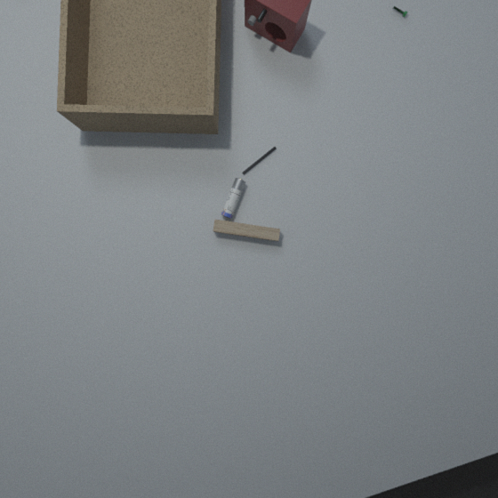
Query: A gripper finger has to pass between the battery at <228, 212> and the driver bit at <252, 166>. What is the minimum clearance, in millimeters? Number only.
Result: 8
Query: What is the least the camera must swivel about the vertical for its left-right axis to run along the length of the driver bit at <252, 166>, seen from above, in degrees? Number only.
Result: 39
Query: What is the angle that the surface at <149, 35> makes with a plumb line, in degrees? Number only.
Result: 90
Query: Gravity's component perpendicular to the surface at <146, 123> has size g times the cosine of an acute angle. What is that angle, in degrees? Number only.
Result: 90
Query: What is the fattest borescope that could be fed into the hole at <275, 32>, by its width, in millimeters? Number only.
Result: 30
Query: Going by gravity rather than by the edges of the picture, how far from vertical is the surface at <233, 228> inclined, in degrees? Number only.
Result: 90
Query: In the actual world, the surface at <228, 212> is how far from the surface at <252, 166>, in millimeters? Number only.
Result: 66
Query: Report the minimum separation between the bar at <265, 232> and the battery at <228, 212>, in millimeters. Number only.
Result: 4
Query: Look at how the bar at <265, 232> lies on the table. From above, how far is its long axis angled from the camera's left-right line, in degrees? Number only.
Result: 8
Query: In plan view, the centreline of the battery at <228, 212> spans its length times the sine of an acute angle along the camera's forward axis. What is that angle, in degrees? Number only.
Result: 69
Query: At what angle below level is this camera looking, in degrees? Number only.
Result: 89
